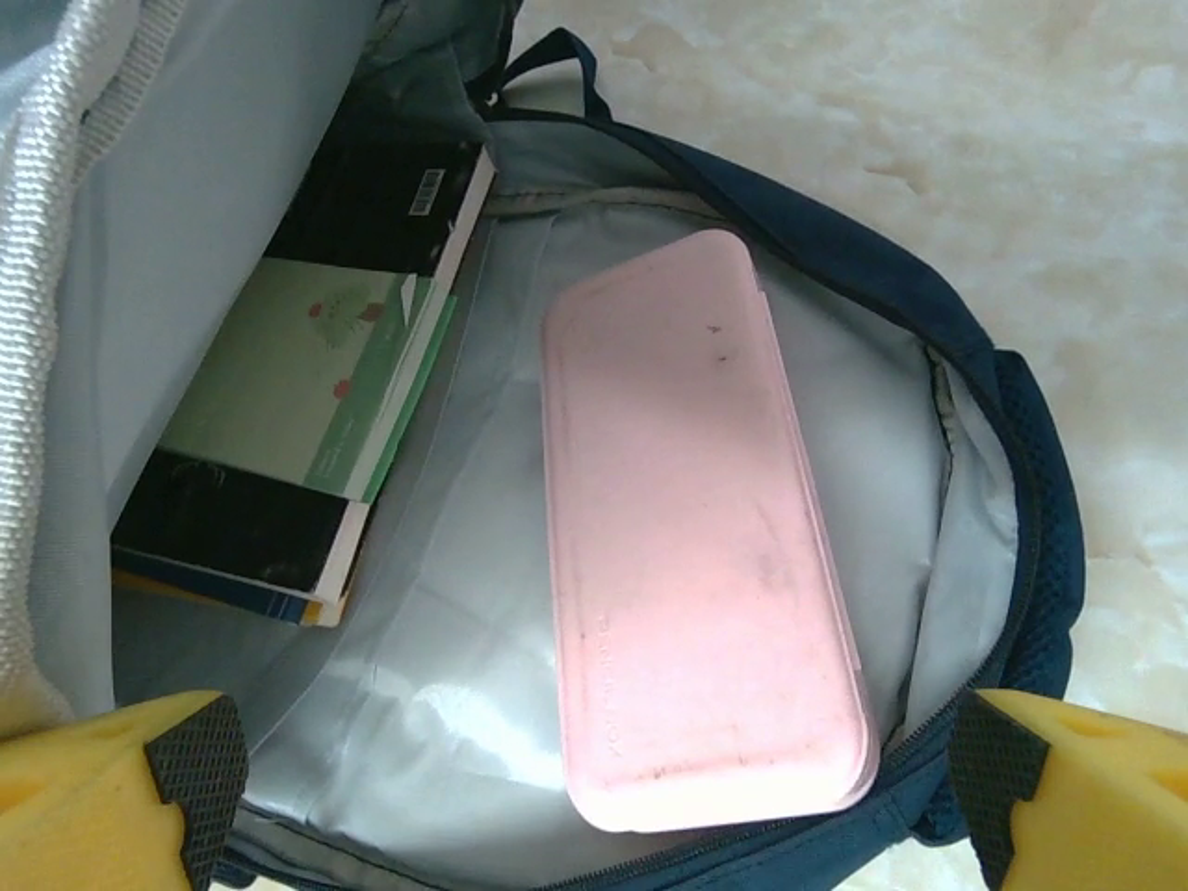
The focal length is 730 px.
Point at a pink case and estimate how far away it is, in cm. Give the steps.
Position in the image: (706, 557)
Opposite edges: (619, 265), (733, 823)
Apparent span = sqrt((733 - 619)**2 + (823 - 265)**2) = 570 px
True span ~ 19.8 cm
Distance = focal length * true span / apparent span = 730 * 19.8 / 570 = 25.4 cm
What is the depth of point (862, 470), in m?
0.287
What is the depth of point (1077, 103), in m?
0.304
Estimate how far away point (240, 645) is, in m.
0.311
